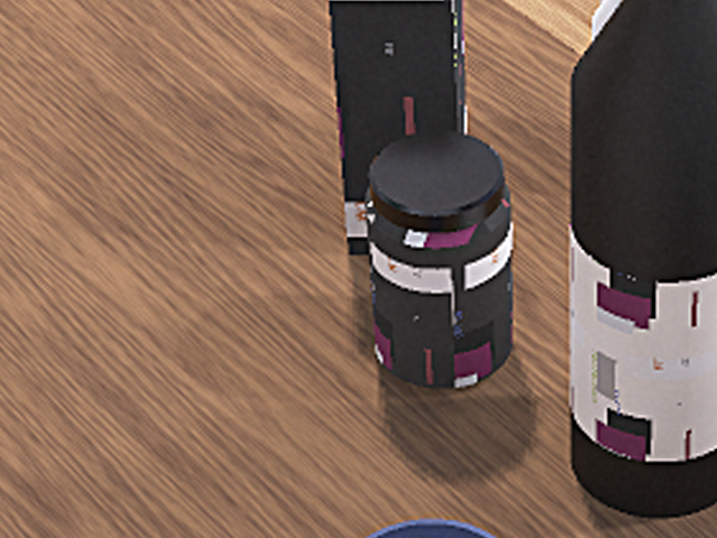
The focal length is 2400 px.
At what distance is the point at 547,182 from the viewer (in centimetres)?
136.1

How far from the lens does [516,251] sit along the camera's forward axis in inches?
51.90

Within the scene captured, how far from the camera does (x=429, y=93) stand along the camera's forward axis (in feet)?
4.084

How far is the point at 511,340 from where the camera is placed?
1247 millimetres

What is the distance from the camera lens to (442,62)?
48.47 inches

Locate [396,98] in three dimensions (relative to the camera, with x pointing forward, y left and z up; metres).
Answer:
(1.248, -0.020, 0.089)

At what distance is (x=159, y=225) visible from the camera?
4.434ft

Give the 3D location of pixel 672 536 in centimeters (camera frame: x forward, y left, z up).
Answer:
(115.4, -15.2, -13.0)

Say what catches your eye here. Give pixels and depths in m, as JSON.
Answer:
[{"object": "bottle", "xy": [664, 235], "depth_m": 1.043}, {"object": "jar", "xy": [440, 258], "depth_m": 1.173}, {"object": "box", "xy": [394, 31], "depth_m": 1.220}]

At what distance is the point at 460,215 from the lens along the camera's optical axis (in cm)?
116.1

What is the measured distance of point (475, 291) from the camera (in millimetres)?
1193
